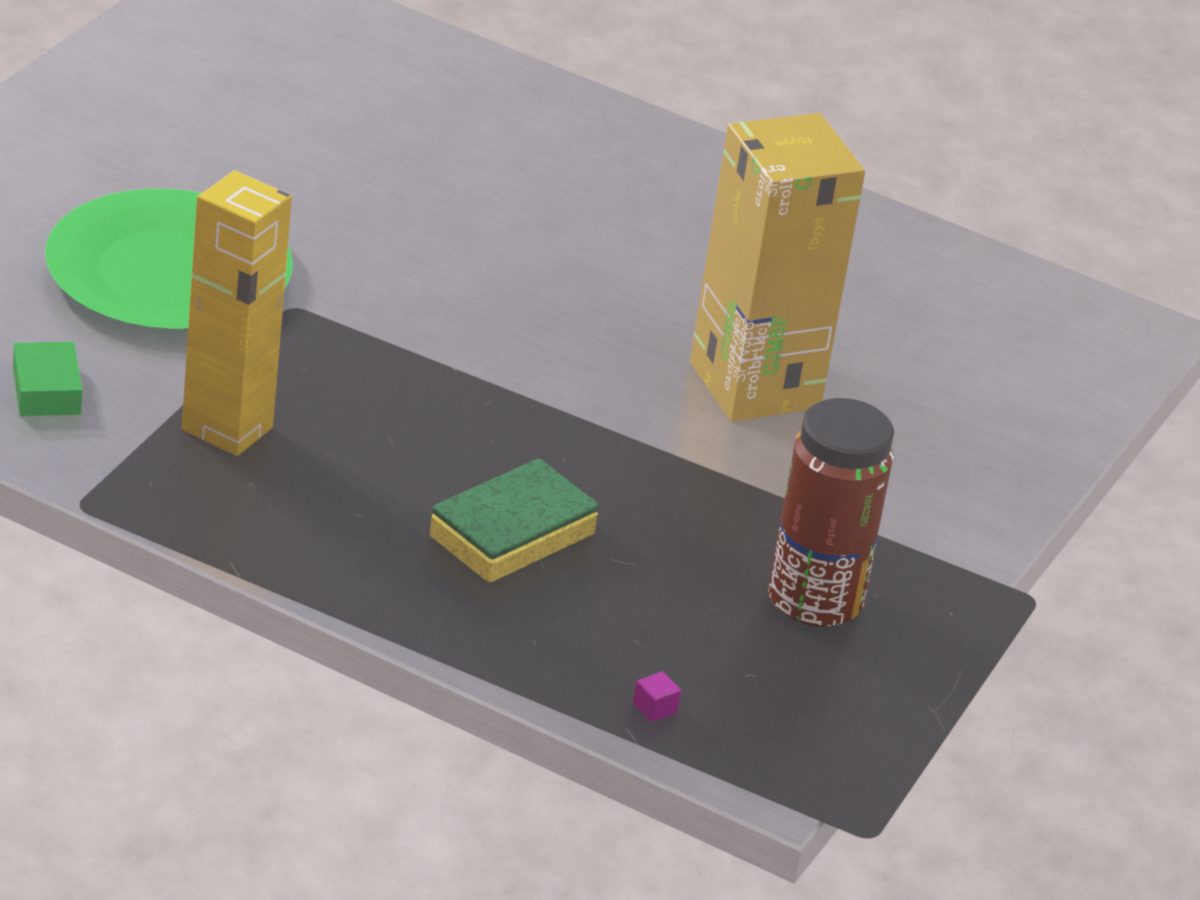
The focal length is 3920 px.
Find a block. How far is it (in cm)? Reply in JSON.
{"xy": [47, 378], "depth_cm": 251.6}
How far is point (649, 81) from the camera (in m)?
4.564
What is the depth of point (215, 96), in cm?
284.5
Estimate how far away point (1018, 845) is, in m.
3.574
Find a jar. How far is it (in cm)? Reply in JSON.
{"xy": [832, 512], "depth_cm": 237.6}
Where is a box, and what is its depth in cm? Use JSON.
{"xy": [776, 265], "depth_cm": 252.9}
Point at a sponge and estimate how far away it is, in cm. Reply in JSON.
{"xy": [513, 520], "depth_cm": 244.6}
